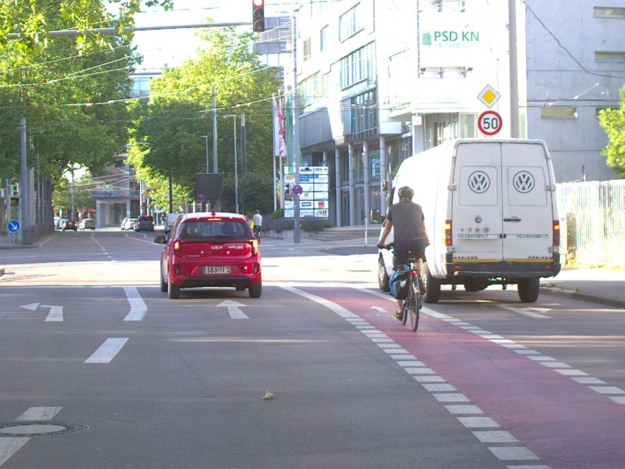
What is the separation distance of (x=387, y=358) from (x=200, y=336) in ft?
11.1

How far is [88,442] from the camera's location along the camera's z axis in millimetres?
10027

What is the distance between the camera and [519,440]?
33.5 ft

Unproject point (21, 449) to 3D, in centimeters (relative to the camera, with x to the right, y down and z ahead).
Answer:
(-183, 134, 976)

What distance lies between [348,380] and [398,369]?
41.3 inches

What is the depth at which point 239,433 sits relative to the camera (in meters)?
10.4

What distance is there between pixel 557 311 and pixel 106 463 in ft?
48.6

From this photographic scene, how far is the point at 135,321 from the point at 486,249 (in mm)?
6002

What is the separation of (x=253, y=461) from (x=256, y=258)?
17.3 meters

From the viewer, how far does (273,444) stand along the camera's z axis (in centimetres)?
997

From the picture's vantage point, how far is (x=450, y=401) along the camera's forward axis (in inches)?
478

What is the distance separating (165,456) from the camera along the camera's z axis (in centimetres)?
953

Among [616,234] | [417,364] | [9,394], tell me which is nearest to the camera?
[9,394]

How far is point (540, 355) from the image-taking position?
1601cm

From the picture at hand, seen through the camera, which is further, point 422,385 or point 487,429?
point 422,385

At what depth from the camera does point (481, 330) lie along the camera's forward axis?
63.3 ft

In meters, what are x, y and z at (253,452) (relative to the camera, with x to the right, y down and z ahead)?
(-0.37, 1.34, 9.65)

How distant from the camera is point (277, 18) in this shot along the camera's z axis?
34613mm

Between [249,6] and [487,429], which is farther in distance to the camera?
[249,6]

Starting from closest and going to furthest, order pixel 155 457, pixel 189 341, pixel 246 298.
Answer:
1. pixel 155 457
2. pixel 189 341
3. pixel 246 298

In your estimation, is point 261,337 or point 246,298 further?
point 246,298

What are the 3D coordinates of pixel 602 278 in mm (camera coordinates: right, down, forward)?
(5738, 854, 30762)

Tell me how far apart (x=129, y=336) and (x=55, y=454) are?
889 centimetres
